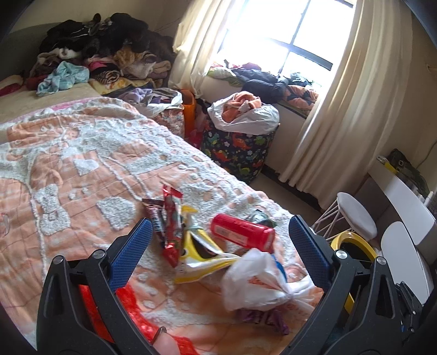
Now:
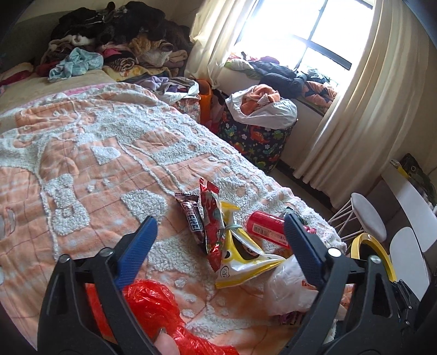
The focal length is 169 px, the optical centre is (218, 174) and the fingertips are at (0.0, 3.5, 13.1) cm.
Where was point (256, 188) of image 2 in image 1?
[223, 192]
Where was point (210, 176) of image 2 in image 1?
[176, 182]
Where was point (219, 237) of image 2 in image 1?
[175, 236]
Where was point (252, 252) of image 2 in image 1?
[210, 251]
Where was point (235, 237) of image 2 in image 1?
[194, 237]
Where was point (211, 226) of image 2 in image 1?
[170, 226]
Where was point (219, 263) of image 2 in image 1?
[176, 260]
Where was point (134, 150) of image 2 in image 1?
[111, 161]
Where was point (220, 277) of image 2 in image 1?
[178, 273]
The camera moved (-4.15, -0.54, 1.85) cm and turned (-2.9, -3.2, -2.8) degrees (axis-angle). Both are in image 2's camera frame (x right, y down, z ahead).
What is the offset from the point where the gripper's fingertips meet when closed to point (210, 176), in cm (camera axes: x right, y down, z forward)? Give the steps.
Match in image 1: (176, 182)
Lens distortion: small
Without the rotation = (176, 182) rotated by (2.9, 3.2, 2.8) degrees = (186, 172)
Shift in x = 186 − 210 = -24 px
Pixels from centre = 186 − 218 = -32 px
Depth = (focal length × move right − pixels from centre × move ahead) / shift = (169 × (-4.15) − (-32) × 1.85) / (-24) = (-701.35 − (-59.2)) / (-24) = -642.15 / (-24) = 26.8 cm
Right of the camera = (x − centre x) × depth / focal length = (210 − 218) × 26.8 / 169 = -1.3 cm
Down from the camera = (y − centre y) × depth / focal length = (176 − 174) × 26.8 / 169 = 0.3 cm
From the fingertips = (right, down, depth) − fingertips = (-1.3, 0.3, 26.8) − (0.0, 3.5, 13.1) = (-1.3, -3.2, 13.7) cm
If I closed now, would that point be between the fingertips? no
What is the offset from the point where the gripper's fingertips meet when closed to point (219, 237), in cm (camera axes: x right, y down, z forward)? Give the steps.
Match in image 1: (175, 236)
Lens distortion: too large to triangulate
Depth by eye ≈ 16.3 cm
Right of the camera ≈ 0.1 cm
Down from the camera ≈ 6.4 cm
From the fingertips = (right, down, depth) − fingertips = (0.1, 6.4, 16.3) − (0.0, 3.5, 13.1) = (0.1, 2.9, 3.2) cm
If I closed now, would that point be between the fingertips? no
